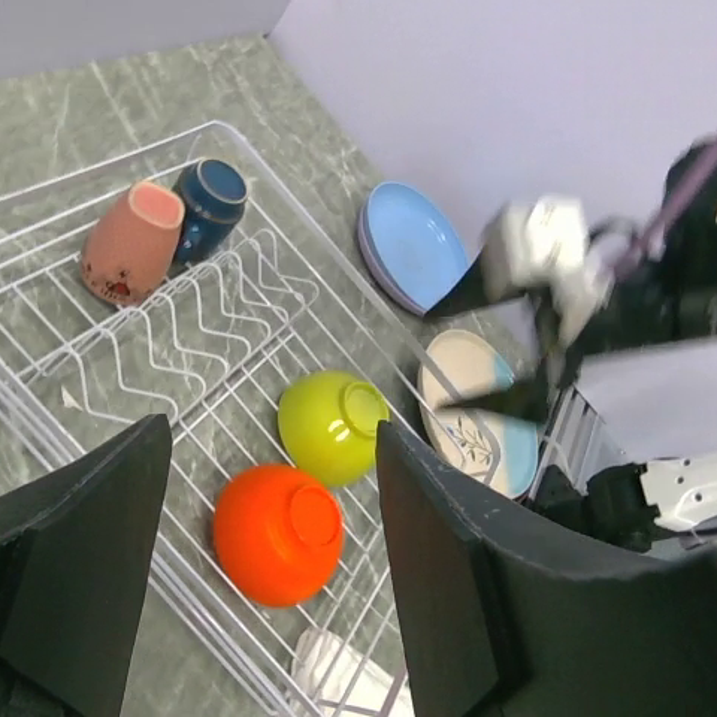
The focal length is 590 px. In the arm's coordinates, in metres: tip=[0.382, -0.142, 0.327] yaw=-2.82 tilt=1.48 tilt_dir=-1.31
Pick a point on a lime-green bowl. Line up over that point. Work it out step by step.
Lime-green bowl: pixel (332, 411)
Spot straight below the gripper: (27, 612)
Error right in the picture ≈ 0.195 m
Error up in the picture ≈ 0.173 m
Picture right, in the arm's axes = (cos(yaw), sin(yaw)) = (cos(-2.82), sin(-2.82)) = (-0.949, -0.316)
Picture up, in the arm's axes = (-sin(yaw), cos(yaw)) = (0.316, -0.949)
Move = error right × picture right + error up × picture up = 0.195 × (-0.949, -0.316) + 0.173 × (0.316, -0.949) = (-0.130, -0.226) m
New position = tip + move = (0.382, -0.142) + (-0.130, -0.226) = (0.252, -0.368) m
Length of the move = √((-0.130)² + (-0.226)²) = 0.261 m
Lined up before moving (within 0.02 m)? 0.261 ≥ 0.02, so no
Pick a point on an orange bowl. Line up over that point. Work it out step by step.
Orange bowl: pixel (278, 523)
Spot straight below the gripper: (27, 612)
Error right in the picture ≈ 0.143 m
Error up in the picture ≈ 0.066 m
Picture right, in the arm's axes = (cos(yaw), sin(yaw)) = (cos(-2.82), sin(-2.82)) = (-0.949, -0.316)
Picture up, in the arm's axes = (-sin(yaw), cos(yaw)) = (0.316, -0.949)
Move = error right × picture right + error up × picture up = 0.143 × (-0.949, -0.316) + 0.066 × (0.316, -0.949) = (-0.115, -0.108) m
New position = tip + move = (0.382, -0.142) + (-0.115, -0.108) = (0.267, -0.250) m
Length of the move = √((-0.115)² + (-0.108)²) = 0.158 m
Lined up before moving (within 0.02 m)? 0.158 ≥ 0.02, so no
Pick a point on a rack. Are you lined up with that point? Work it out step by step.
Rack: pixel (66, 366)
Spot straight below the gripper: (27, 612)
Error right in the picture ≈ -0.016 m (measured parallel to the ground, though from here the point appears right of the landing spot)
Error up in the picture ≈ 0.181 m
Picture right, in the arm's axes = (cos(yaw), sin(yaw)) = (cos(-2.82), sin(-2.82)) = (-0.949, -0.316)
Picture up, in the arm's axes = (-sin(yaw), cos(yaw)) = (0.316, -0.949)
Move = error right × picture right + error up × picture up = -0.016 × (-0.949, -0.316) + 0.181 × (0.316, -0.949) = (0.072, -0.167) m
New position = tip + move = (0.382, -0.142) + (0.072, -0.167) = (0.454, -0.309) m
Length of the move = √(0.072² + (-0.167)²) = 0.182 m
Lined up (within 0.02 m)? 0.182 ≥ 0.02, so no
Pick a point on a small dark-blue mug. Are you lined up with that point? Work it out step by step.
Small dark-blue mug: pixel (212, 187)
Spot straight below the gripper: (27, 612)
Error right in the picture ≈ 0.048 m
Error up in the picture ≈ 0.325 m
Picture right, in the arm's axes = (cos(yaw), sin(yaw)) = (cos(-2.82), sin(-2.82)) = (-0.949, -0.316)
Picture up, in the arm's axes = (-sin(yaw), cos(yaw)) = (0.316, -0.949)
Move = error right × picture right + error up × picture up = 0.048 × (-0.949, -0.316) + 0.325 × (0.316, -0.949) = (0.057, -0.324) m
New position = tip + move = (0.382, -0.142) + (0.057, -0.324) = (0.439, -0.466) m
Length of the move = √(0.057² + (-0.324)²) = 0.329 m
Lined up (within 0.02 m)? 0.329 ≥ 0.02, so no
